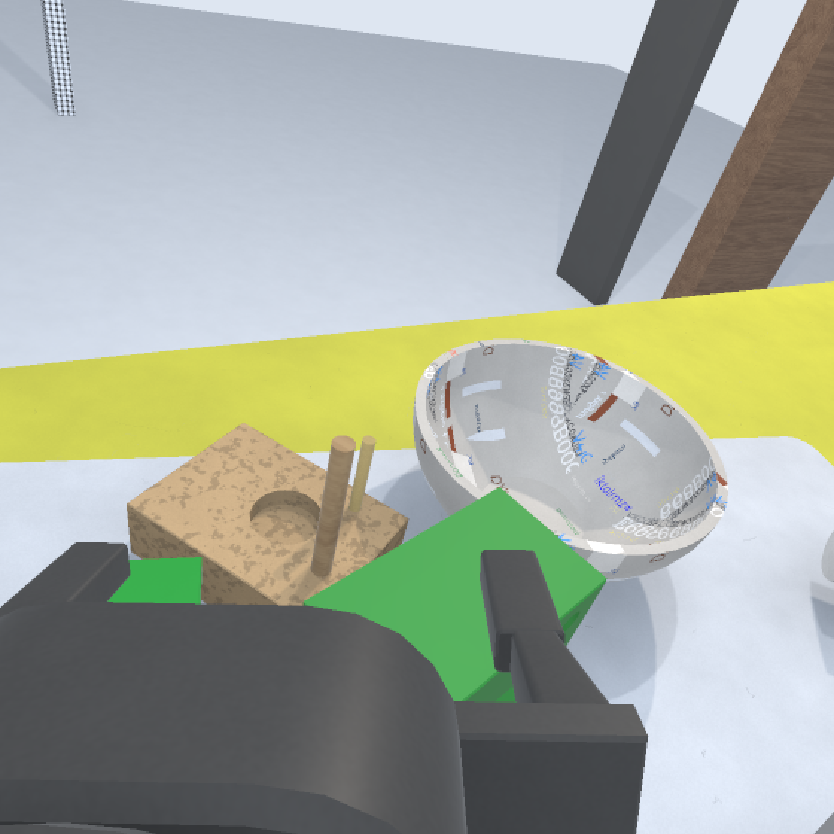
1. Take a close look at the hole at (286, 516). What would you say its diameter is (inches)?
1
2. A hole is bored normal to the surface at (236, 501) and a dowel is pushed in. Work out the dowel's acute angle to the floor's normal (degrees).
0
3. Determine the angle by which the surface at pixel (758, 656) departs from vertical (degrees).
90
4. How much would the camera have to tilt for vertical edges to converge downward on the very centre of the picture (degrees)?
52
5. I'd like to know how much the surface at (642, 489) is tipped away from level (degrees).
49
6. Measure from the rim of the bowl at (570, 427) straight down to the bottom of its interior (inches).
2
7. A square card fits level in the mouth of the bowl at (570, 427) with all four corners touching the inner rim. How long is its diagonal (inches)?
5
